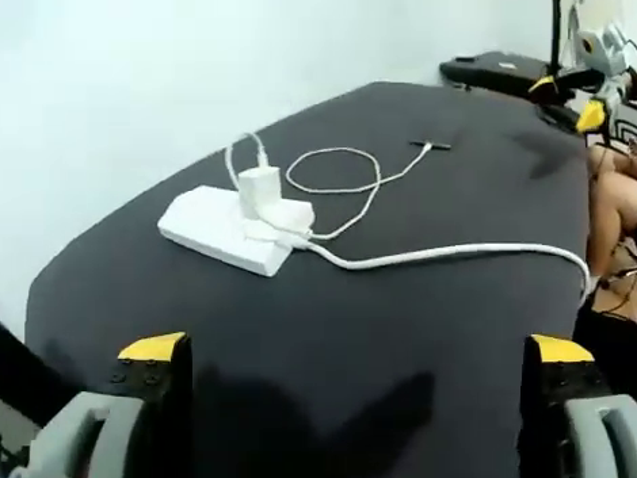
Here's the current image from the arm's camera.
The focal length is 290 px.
**Question:** Of the two, the flat white power strip near [218, 233] and pixel [453, 381], which is closest to the camera?
**Answer:** Pixel [453, 381]

**Question:** camera to pixel [546, 29] distance pls
No need to be exact. Say it as you would aloud.
**Answer:** One thousand one hundred twenty-two millimetres

**Question:** Which one's nearer, the small white charger block near [259, 188] or the dark round worktop near [321, 362]?
**Answer:** The dark round worktop

**Question:** i need the depth for pixel [212, 67]
No need to be exact. Say it as you would aloud.
**Answer:** Five hundred three millimetres

**Question:** Tell me how far it is between pixel [546, 29] and the flat white power strip near [218, 233]. No need to be exact. Say it as you would aloud.
**Answer:** Two thousand four hundred six millimetres

**Question:** Which one is deeper in the image, pixel [180, 298] or pixel [351, 327]?
**Answer:** Pixel [180, 298]

**Question:** Need to know the nearer one: pixel [302, 329] or pixel [422, 221].
**Answer:** Pixel [302, 329]

**Question:** Q: distance between the small white charger block near [259, 188] and pixel [302, 329]? No need to be exact. Say it as you would aloud.
**Answer:** One hundred forty-nine millimetres

